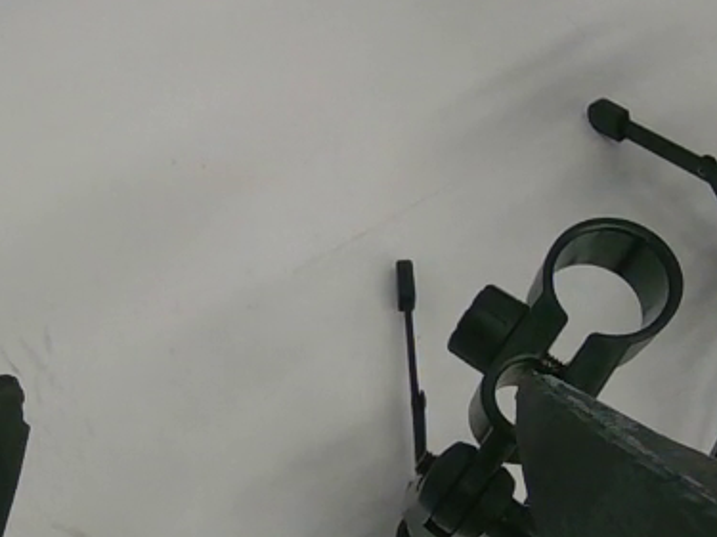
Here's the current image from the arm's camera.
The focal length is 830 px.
For this image, determine the depth of pixel (285,230). Answer in a sentence. Looking through the camera, pixel (285,230) is about 15.7in away.
Give me the direct distance from pixel (299,146) to pixel (576,159). Answer in a sentence. Pixel (299,146) and pixel (576,159) sit about 5.2in from each other.
How far does the camera sit from pixel (618,169)? Answer in a sentence. The range from the camera to pixel (618,169) is 15.8in.
When you look at this photo, can you tell me which of the two, pixel (60,207) or pixel (651,249), is positioned farther away from the camera that took it? Answer in a sentence. Ranking pixel (60,207) and pixel (651,249) by depth, the farther comes out as pixel (60,207).
What is the depth value of pixel (576,159)? Answer in a sentence. The camera depth at pixel (576,159) is 15.9in.
How far away does pixel (299,146) sit from the point where this was shot? Answer in a sentence. The estimated depth of pixel (299,146) from the camera is 16.3in.
I'd like the distance from the camera to pixel (610,390). Answer in a sentence. The camera sees pixel (610,390) at a depth of 14.2in.
I'm wondering how far pixel (60,207) is from pixel (285,230). Answer in a sentence. A string stretched from pixel (285,230) to pixel (60,207) would measure 4.6in.
